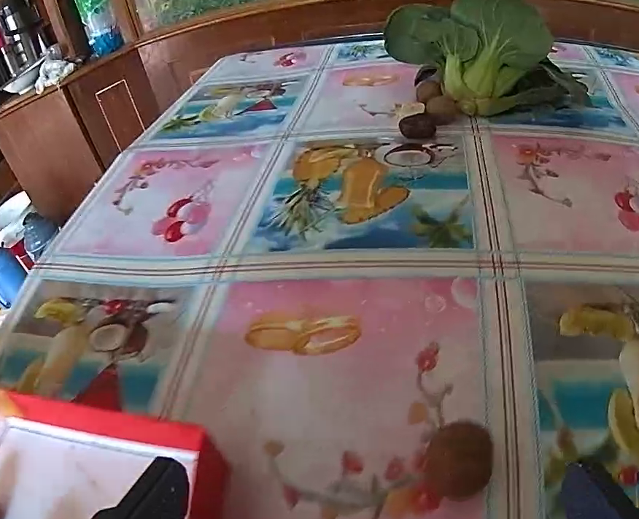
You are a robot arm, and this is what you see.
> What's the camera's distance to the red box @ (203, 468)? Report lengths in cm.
About 13.3 centimeters.
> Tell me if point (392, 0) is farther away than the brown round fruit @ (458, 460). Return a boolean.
True
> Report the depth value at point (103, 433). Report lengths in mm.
About 160 millimeters.
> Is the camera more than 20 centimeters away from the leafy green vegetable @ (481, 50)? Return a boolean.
True
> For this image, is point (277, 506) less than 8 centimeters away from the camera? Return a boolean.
False
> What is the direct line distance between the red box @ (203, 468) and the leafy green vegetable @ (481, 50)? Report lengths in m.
About 0.315 meters.
